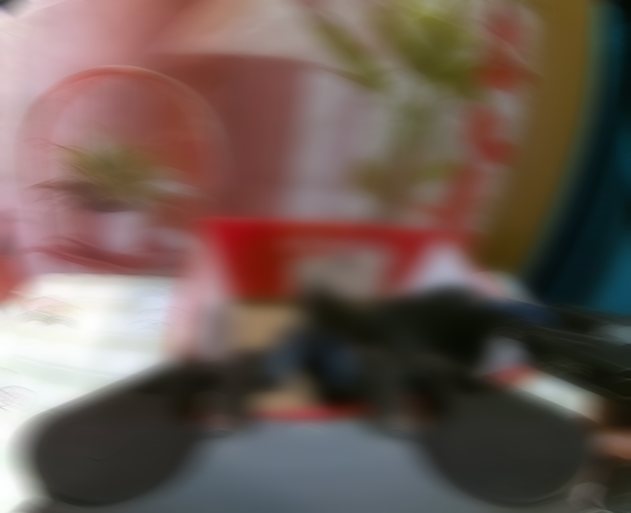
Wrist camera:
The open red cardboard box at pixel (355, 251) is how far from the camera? 38.3 cm.
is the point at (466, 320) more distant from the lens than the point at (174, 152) Nope.
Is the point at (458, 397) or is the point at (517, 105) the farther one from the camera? The point at (517, 105).
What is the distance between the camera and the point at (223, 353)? 27.9 cm.
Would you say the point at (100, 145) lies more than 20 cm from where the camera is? Yep.
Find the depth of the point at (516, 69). 35.0 cm.
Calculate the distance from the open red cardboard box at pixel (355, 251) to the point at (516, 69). 48.1 cm.
